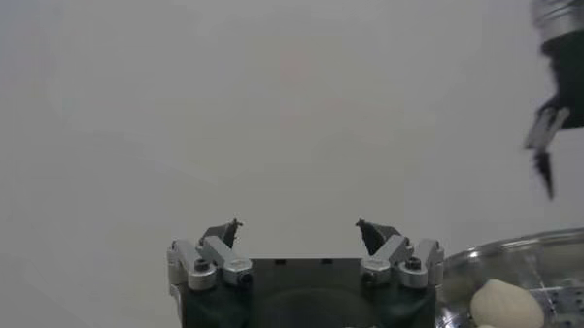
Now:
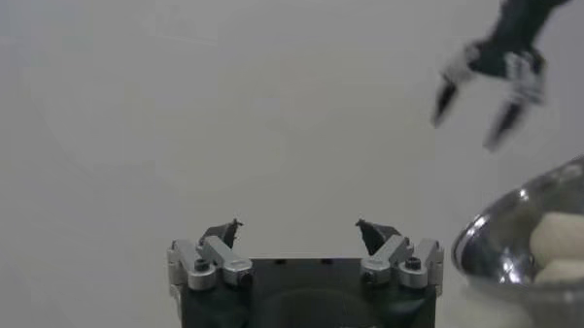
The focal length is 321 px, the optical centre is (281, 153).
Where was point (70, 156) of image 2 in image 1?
[63, 118]
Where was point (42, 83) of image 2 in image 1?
[52, 41]
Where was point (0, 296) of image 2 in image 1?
out of view
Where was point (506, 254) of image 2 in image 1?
[448, 307]
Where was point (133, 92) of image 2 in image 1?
[139, 72]
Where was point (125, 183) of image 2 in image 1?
[111, 157]
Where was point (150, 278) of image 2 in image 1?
[113, 253]
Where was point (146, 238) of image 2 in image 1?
[119, 213]
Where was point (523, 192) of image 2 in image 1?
[476, 254]
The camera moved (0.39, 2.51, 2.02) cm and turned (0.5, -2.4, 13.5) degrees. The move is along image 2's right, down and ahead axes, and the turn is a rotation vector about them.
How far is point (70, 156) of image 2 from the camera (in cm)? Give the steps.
Match in image 1: (63, 118)
Lens distortion: small
Without the rotation = (63, 118) rotated by (-0.5, 2.4, -13.5) degrees = (80, 171)
Shift in y = 171 − 156 = 15 px
Pixels from centre = 171 − 153 = 18 px
Depth = (focal length × move down − pixels from centre × move ahead) ÷ shift = (321 × 2.51 − 18 × 2.02) ÷ 15 = (805.71 − 36.36) ÷ 15 = 769.35 ÷ 15 = 51.3 cm
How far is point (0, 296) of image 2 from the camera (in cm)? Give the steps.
Match in image 1: out of view, so can't triangulate
Depth by eye ≈ 51.6 cm
